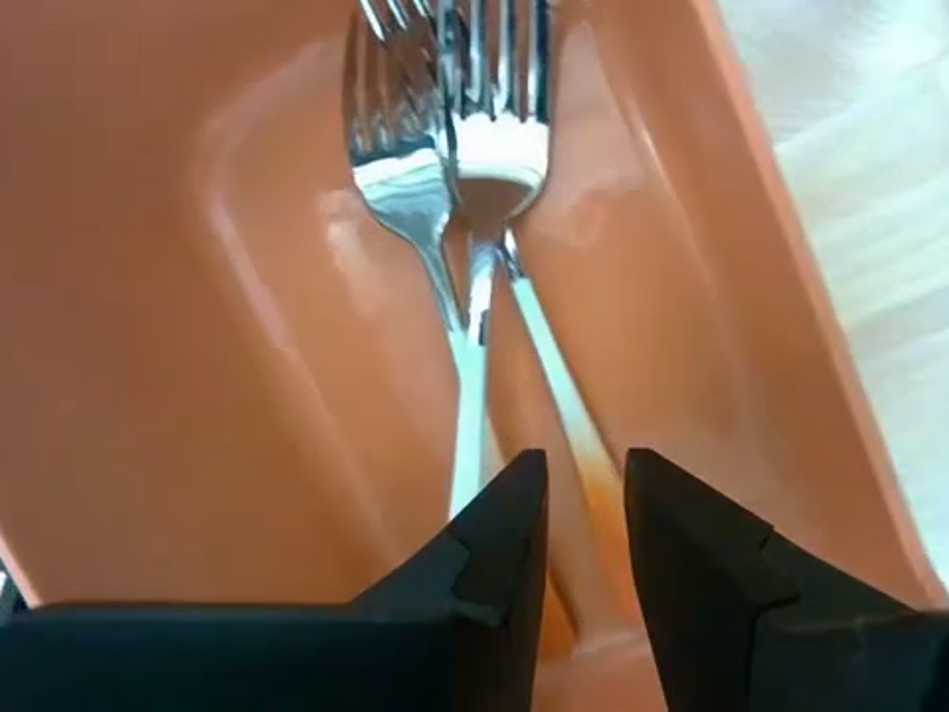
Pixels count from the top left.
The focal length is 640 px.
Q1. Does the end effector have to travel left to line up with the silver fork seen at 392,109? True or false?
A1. True

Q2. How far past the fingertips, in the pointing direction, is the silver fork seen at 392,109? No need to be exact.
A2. 0.06 m

